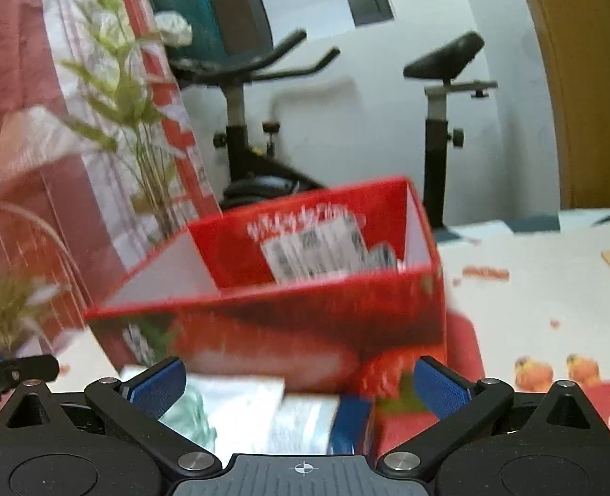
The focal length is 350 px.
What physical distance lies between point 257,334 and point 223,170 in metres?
0.993

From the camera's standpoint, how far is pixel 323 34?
1.180 m

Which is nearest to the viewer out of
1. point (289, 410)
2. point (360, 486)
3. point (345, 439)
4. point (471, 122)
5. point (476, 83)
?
point (360, 486)

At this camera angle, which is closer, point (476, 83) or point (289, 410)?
point (289, 410)

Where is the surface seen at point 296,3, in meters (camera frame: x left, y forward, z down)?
(0.031, 1.156, -0.985)

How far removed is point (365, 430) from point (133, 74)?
89.3 centimetres

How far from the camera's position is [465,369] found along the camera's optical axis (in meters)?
0.266

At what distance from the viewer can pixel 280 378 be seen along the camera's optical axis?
0.247 m

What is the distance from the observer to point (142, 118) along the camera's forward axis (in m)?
0.752

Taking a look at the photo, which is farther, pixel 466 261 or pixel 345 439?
pixel 466 261

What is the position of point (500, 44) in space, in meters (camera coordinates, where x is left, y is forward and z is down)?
(-0.547, 0.752, -0.586)

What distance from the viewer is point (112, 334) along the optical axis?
27.3 centimetres

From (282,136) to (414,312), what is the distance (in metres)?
1.172

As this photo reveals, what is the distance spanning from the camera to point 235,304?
0.226 metres

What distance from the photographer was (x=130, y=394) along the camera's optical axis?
3.69 inches

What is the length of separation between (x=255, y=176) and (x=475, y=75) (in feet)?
2.685

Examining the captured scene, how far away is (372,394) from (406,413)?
0.036 m

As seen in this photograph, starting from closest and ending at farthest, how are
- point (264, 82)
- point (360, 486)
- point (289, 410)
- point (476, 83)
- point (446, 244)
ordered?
point (360, 486) < point (289, 410) < point (446, 244) < point (476, 83) < point (264, 82)

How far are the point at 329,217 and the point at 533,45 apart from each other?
0.609 metres

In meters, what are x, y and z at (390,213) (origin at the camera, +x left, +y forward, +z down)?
(-0.101, 0.405, -0.042)

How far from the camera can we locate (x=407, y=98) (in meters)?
1.085

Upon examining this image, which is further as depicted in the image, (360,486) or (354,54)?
(354,54)

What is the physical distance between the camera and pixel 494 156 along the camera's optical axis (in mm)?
1074
